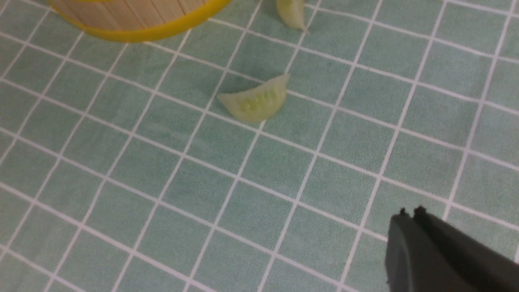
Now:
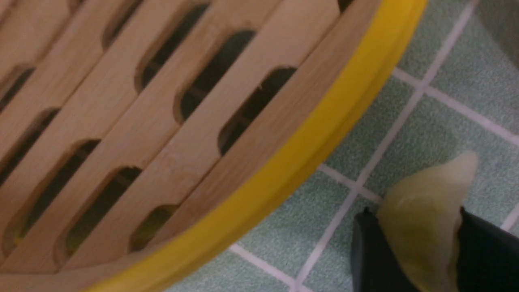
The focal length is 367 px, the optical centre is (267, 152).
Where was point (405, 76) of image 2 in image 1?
out of view
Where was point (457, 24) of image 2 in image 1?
out of view
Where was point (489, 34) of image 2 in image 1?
out of view
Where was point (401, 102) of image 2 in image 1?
out of view
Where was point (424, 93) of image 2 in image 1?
out of view
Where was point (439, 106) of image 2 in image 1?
out of view
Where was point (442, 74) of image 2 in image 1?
out of view
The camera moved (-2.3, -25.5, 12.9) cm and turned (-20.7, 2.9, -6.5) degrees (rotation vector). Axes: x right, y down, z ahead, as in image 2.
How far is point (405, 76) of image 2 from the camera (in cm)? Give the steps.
In image 1: out of view, so can't triangulate
Depth by eye ≈ 12.8 cm
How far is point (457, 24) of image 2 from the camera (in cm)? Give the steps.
In image 1: out of view, so can't triangulate
Depth by eye ≈ 12.7 cm
